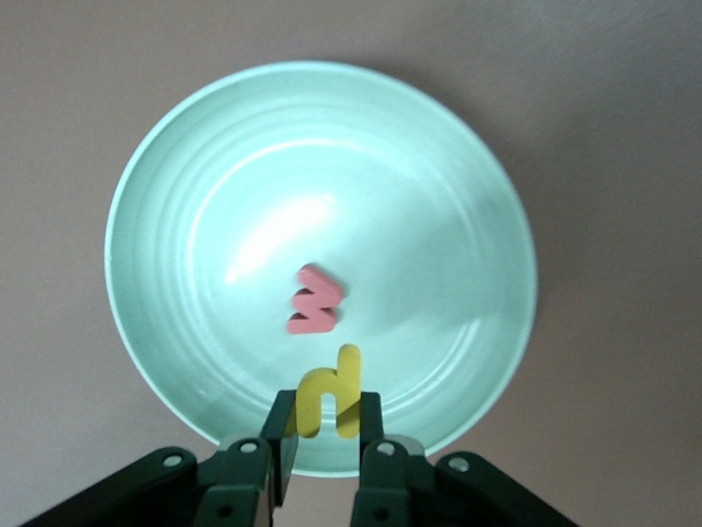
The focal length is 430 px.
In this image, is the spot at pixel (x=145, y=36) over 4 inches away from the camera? Yep
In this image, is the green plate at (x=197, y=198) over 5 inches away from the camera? Yep
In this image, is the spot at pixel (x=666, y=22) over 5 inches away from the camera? Yep
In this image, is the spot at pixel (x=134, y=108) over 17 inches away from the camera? Nope
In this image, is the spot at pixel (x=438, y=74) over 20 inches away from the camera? Nope
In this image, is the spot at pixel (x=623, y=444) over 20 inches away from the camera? Nope
